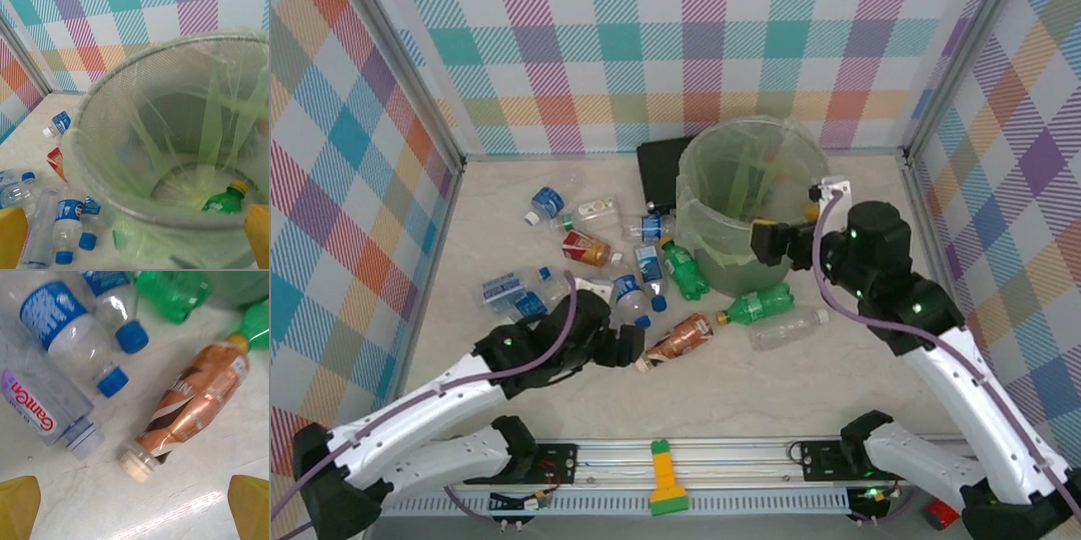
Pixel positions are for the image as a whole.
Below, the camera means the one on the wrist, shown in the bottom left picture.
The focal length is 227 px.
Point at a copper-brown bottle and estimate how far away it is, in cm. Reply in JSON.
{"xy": [198, 408], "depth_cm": 21.0}
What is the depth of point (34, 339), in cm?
20.6
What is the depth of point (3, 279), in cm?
21.9
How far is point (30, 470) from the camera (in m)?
0.216
